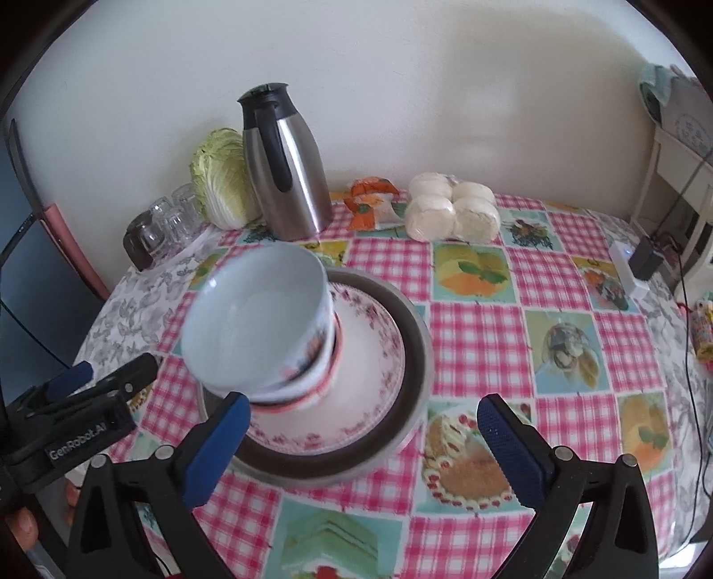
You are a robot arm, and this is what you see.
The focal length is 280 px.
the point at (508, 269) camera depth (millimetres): 347
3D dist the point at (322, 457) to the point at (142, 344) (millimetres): 393
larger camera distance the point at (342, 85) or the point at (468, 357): point at (342, 85)
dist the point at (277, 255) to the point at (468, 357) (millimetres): 220
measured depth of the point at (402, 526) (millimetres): 188
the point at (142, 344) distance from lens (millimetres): 363
